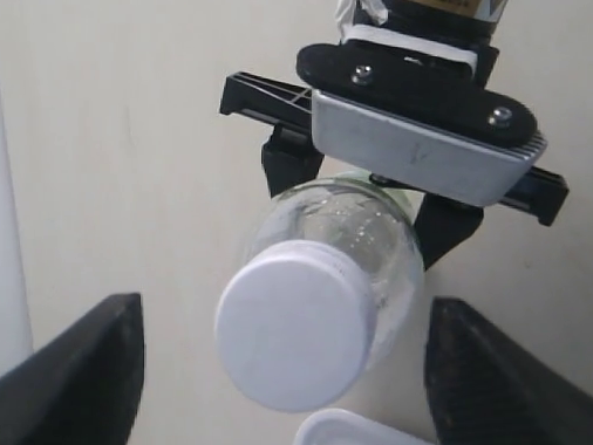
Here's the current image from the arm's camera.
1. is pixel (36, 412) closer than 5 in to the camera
yes
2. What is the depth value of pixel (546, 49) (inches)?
13 in
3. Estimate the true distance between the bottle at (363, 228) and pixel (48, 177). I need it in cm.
40 cm
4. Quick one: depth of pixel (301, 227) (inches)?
7 in
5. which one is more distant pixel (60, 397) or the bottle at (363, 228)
the bottle at (363, 228)
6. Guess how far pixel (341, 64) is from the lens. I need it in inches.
7 in
